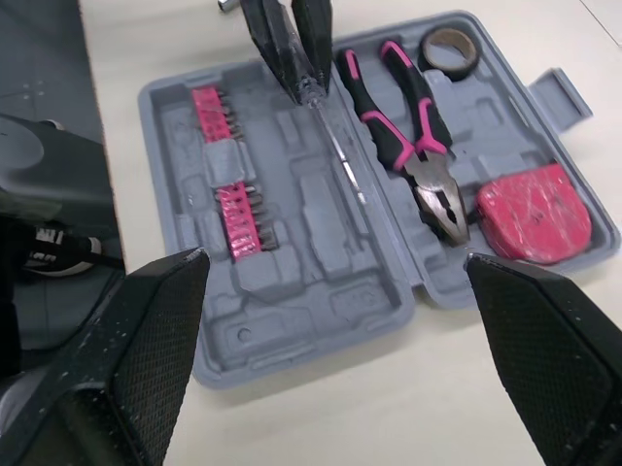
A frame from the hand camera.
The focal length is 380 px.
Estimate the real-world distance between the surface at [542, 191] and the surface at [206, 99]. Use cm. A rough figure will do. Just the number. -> 22
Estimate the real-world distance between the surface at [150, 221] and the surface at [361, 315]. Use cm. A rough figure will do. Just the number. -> 14
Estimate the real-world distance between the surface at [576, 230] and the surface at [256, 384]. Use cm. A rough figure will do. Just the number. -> 20
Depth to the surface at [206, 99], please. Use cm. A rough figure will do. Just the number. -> 25
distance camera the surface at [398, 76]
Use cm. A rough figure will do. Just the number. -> 26
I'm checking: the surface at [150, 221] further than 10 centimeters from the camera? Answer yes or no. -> Yes.
